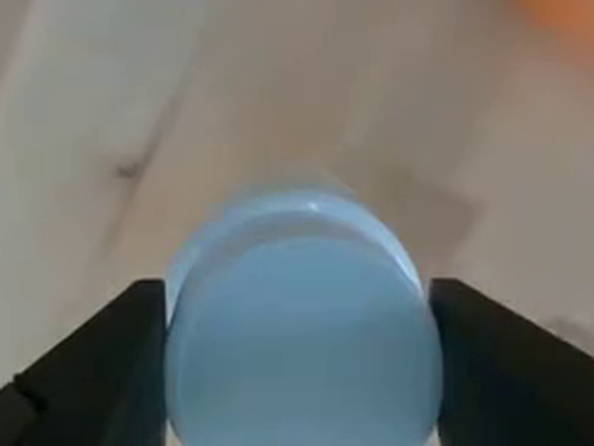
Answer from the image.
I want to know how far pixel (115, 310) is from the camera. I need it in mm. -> 94
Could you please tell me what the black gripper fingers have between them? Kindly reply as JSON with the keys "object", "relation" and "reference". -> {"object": "light blue rounded object", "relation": "between", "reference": "black gripper fingers"}
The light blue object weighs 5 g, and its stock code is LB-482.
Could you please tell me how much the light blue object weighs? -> 5 g
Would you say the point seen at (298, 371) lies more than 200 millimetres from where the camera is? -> nope
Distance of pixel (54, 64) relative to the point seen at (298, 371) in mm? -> 143
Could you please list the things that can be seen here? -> Light blue rounded object, two black gripper fingers, pale beige surface, blurry orange patch
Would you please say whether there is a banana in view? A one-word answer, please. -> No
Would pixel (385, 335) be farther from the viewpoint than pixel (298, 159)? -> nope
